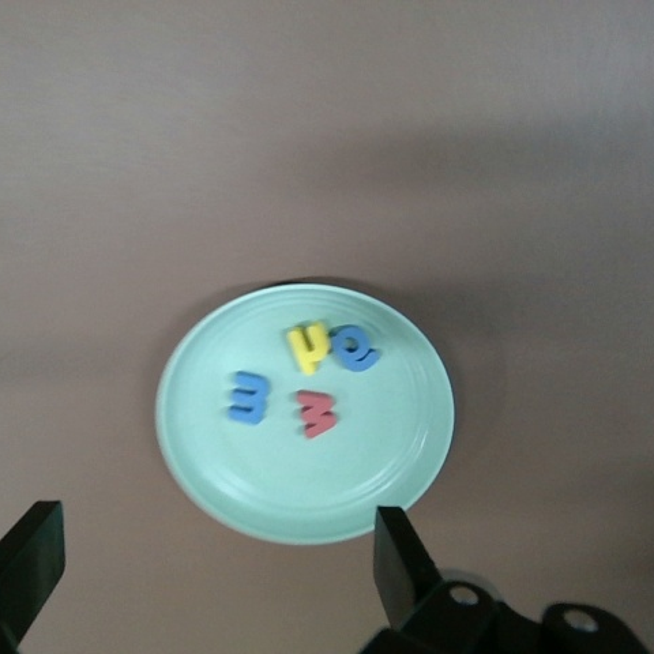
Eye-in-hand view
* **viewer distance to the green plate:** 39.9 centimeters
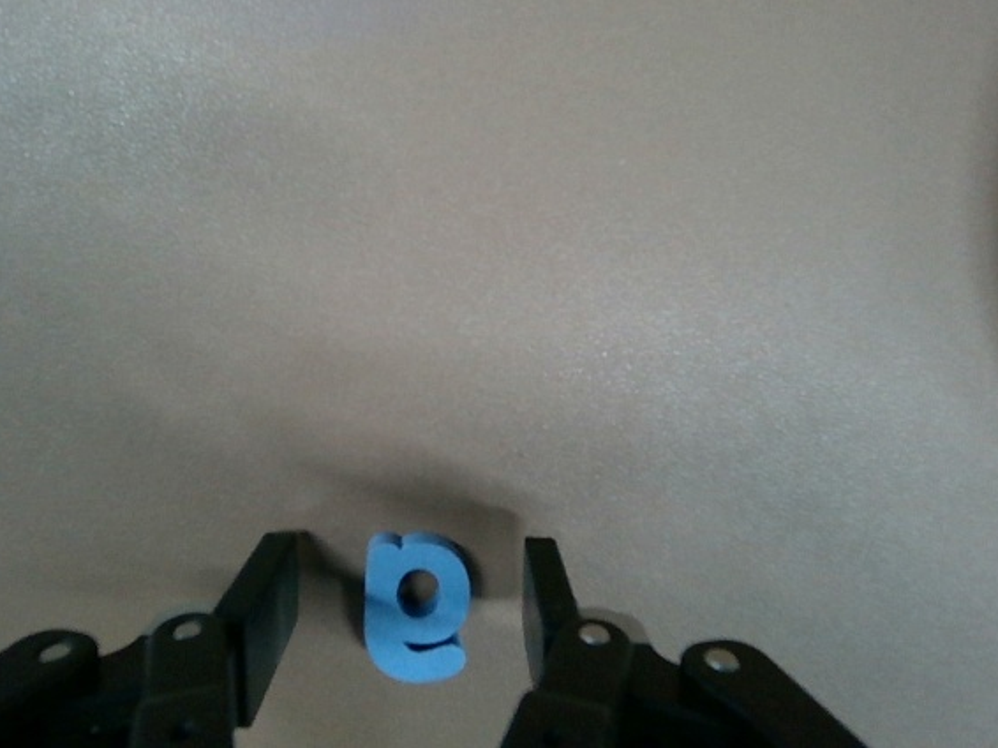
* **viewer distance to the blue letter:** 15.5 centimeters
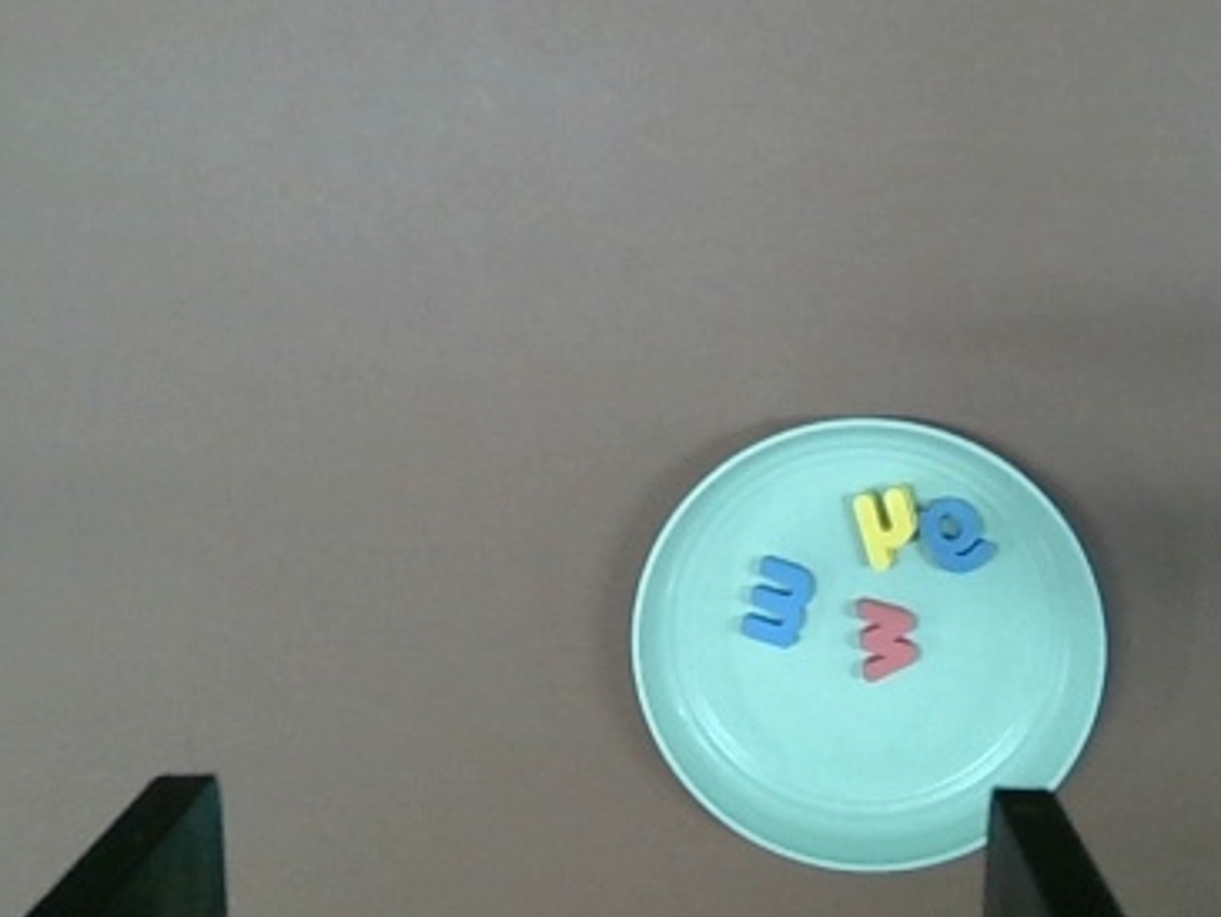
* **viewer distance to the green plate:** 57.4 centimeters
